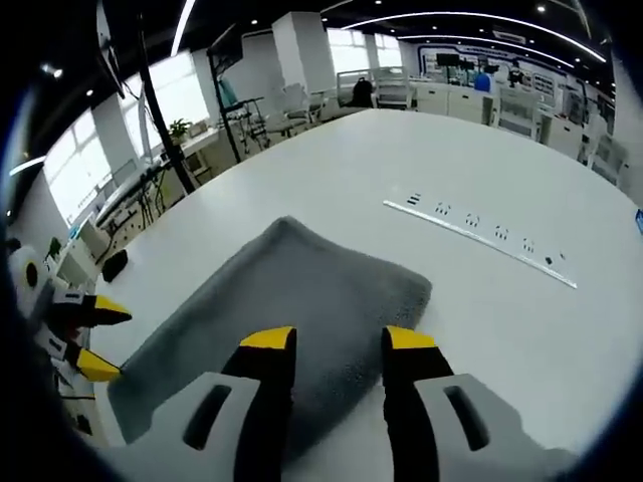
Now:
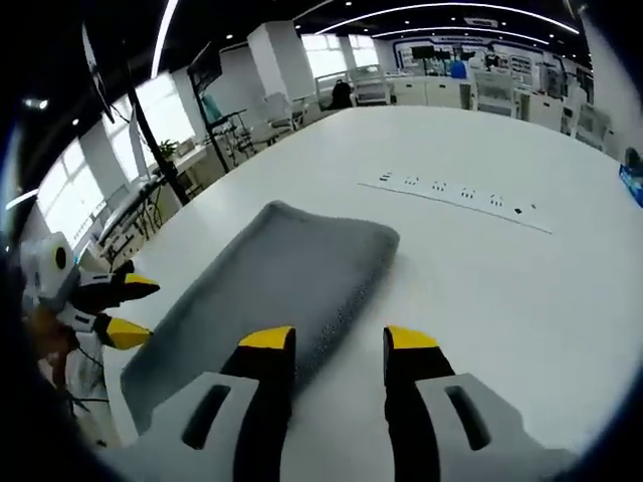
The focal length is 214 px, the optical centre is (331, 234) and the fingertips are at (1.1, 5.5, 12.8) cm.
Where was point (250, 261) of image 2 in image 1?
[255, 284]
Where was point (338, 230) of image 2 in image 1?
[358, 269]
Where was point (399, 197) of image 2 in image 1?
[429, 228]
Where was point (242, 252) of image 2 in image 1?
[245, 275]
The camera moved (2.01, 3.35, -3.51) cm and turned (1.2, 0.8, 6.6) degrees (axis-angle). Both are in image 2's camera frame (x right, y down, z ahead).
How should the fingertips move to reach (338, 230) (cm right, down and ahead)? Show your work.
Same point in image 1: (358, 269)
Lens distortion: small
Corrected for the turn = (358, 269) rotated by (-1.2, -0.8, -6.6) degrees = (359, 270)
Parallax in y = 270 - 230 = 40 px
Pixels from centre = 270 - 234 = 36 px
Depth = (focal length * move down - pixels from centre * move ahead) / parallax = (214 * 3.35 - 36 * (-3.51)) / 40 = (716.9 - (-126.36)) / 40 = 843.26 / 40 = 21.1 cm
Right of the camera = (x - centre x) * depth / focal length = (338 - 331) * 21.1 / 214 = 0.7 cm
Down from the camera = (y - centre y) * depth / focal length = (230 - 234) * 21.1 / 214 = -0.4 cm
From the fingertips = (right, down, depth) - fingertips = (0.7, -0.4, 21.1) - (1.1, 5.5, 12.8) = (-0.4, -5.9, 8.3) cm
Between the fingers? no
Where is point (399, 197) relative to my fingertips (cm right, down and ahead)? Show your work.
Same point in image 1: (429, 228)
Lens distortion: too large to triangulate
Estimated depth ~ 26.6 cm
Right of the camera ~ 8.8 cm
Down from the camera ~ -4.9 cm
From the fingertips = (right, down, depth) - fingertips = (8.8, -4.9, 26.6) - (1.1, 5.5, 12.8) = (7.7, -10.4, 13.8) cm
Between the fingers? no
